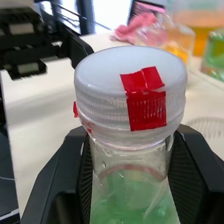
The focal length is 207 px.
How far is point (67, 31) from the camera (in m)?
0.196
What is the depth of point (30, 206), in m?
0.057
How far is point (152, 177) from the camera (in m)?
0.081
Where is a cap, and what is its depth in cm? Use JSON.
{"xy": [130, 93], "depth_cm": 5.7}
